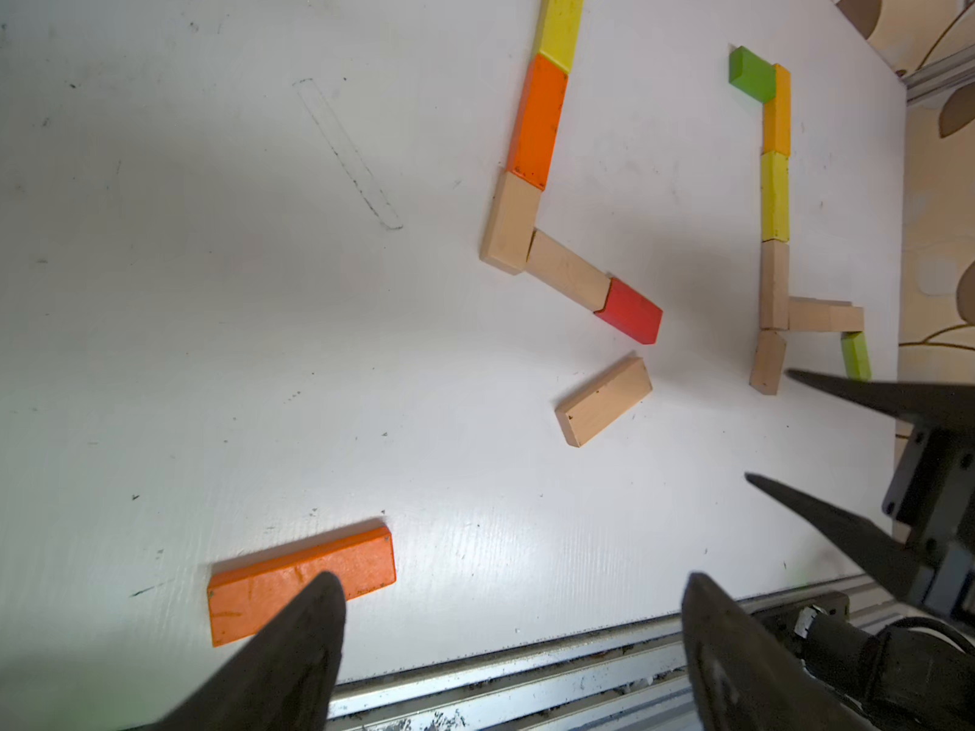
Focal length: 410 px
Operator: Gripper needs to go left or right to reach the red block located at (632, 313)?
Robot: right
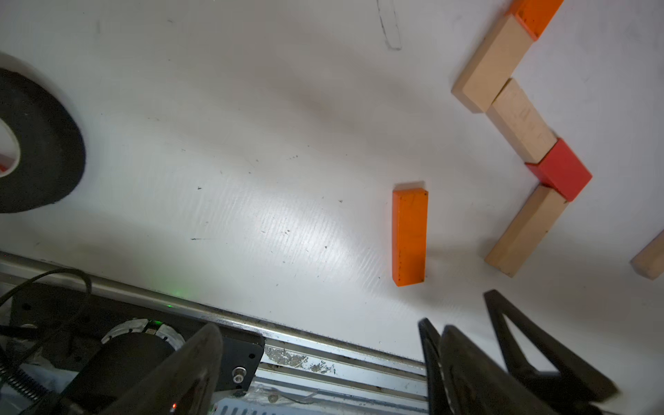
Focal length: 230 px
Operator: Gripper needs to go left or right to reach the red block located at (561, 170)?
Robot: right
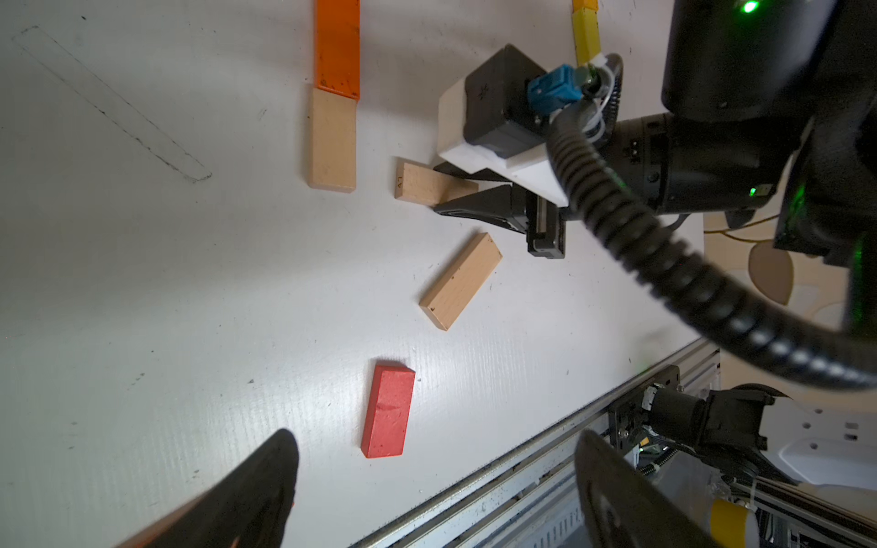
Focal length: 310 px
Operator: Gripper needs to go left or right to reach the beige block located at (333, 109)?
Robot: left
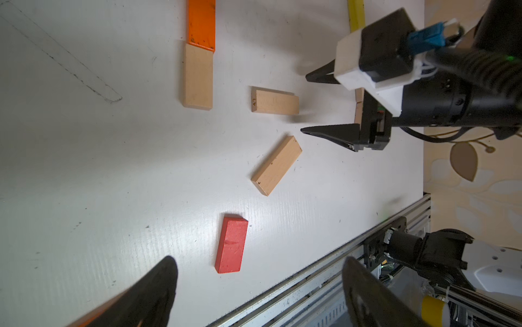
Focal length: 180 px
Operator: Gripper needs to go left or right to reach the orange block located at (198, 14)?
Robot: left
